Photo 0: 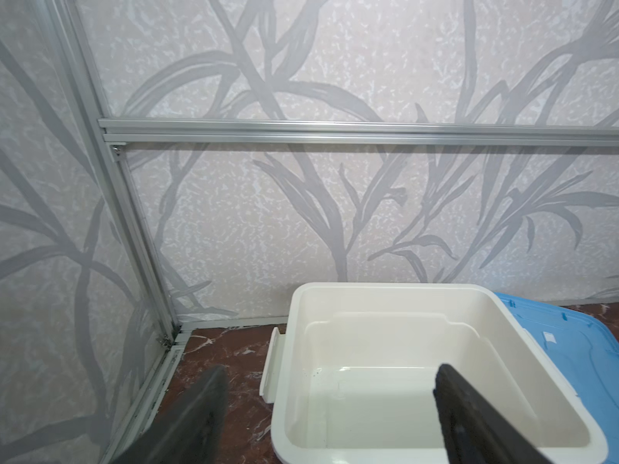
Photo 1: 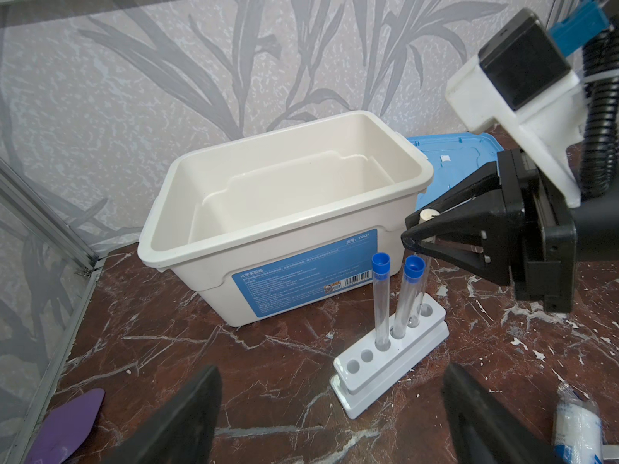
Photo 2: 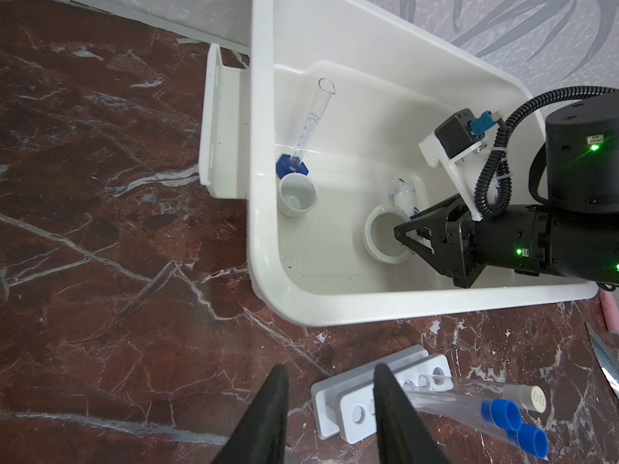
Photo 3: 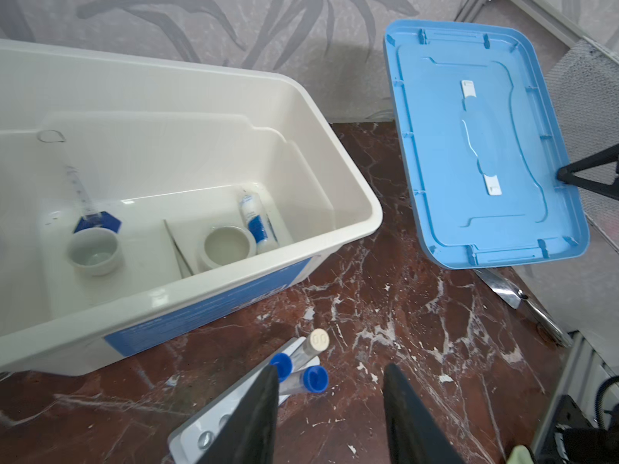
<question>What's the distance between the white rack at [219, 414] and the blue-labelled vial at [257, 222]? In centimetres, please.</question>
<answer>21.8</answer>
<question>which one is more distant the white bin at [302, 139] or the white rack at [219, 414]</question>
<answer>white bin</answer>
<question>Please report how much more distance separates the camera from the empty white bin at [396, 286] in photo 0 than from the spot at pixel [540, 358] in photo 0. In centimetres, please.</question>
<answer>12.4</answer>
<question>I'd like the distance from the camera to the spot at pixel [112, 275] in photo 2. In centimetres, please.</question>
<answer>24.8</answer>
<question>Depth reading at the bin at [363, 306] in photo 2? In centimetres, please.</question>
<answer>13.1</answer>
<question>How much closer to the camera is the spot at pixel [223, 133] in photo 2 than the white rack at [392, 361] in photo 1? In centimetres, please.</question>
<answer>10.7</answer>
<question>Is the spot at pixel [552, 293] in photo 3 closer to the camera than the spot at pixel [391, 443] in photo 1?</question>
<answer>No.</answer>
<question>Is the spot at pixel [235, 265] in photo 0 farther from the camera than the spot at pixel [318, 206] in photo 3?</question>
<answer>Yes.</answer>
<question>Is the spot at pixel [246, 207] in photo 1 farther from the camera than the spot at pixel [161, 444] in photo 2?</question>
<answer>Yes.</answer>
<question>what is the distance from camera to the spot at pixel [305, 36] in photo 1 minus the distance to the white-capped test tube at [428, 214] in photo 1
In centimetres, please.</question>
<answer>30.0</answer>
